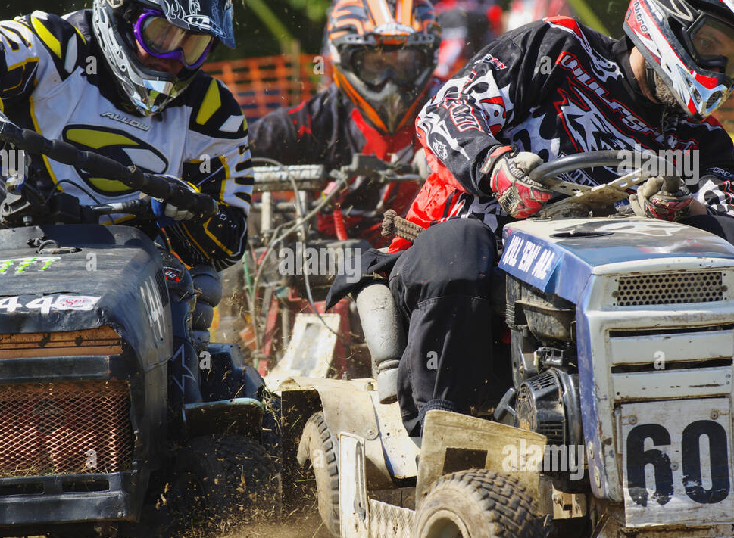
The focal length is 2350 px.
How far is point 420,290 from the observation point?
24.4 feet

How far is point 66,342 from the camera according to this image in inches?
273

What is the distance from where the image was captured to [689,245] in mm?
6376

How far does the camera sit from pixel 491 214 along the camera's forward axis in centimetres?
804

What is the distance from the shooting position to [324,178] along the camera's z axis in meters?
14.6

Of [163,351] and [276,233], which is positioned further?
[276,233]

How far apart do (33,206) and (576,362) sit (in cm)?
243

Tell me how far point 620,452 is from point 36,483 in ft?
6.08

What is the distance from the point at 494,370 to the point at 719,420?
5.01 ft

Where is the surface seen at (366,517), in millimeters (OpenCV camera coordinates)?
(-2, 783, 7414)

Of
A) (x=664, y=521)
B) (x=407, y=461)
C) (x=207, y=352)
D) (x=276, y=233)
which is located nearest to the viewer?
(x=664, y=521)

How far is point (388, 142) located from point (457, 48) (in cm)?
710

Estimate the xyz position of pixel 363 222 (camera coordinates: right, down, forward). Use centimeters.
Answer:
(-2, -30, 1500)

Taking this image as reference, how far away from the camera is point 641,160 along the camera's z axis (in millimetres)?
7273

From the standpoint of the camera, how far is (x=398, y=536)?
7.03m

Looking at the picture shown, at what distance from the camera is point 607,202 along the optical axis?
7.25 meters

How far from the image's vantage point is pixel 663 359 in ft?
20.1

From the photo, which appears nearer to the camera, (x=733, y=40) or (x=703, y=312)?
(x=703, y=312)

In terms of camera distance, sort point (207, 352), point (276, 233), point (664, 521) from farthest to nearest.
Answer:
point (276, 233) > point (207, 352) > point (664, 521)

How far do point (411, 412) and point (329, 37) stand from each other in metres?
9.01

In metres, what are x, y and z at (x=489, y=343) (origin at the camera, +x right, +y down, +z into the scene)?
(0.38, 0.23, 7.35)

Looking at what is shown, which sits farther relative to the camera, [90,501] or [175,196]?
[175,196]

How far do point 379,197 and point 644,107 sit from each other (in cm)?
680
